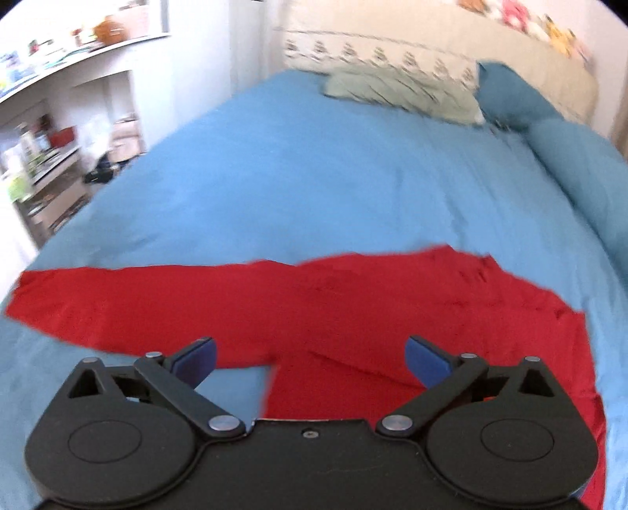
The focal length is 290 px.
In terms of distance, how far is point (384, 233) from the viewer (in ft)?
1.403

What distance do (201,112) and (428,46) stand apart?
1061mm

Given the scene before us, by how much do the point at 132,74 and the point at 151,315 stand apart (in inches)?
28.67

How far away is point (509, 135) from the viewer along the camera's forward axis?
927 mm

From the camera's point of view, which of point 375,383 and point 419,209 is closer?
point 375,383

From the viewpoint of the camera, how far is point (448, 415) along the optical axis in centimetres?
6.0

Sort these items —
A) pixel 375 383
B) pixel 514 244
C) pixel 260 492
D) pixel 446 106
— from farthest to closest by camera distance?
pixel 446 106 > pixel 514 244 > pixel 375 383 > pixel 260 492

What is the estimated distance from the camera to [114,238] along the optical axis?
1.237 feet

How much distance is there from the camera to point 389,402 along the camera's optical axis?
249 mm

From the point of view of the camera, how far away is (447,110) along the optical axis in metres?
0.899

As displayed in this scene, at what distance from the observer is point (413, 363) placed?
12.7 cm

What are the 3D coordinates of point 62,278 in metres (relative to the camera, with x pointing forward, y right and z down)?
(0.307, -0.360, 0.007)

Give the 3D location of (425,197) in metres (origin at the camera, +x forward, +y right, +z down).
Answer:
(0.512, 0.213, -0.144)

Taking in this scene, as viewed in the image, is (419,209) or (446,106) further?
(446,106)

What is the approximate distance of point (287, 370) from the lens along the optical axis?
0.884 feet

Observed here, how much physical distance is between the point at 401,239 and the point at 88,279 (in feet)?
1.487

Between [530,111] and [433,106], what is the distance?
0.559 metres

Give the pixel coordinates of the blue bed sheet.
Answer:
[314,176]
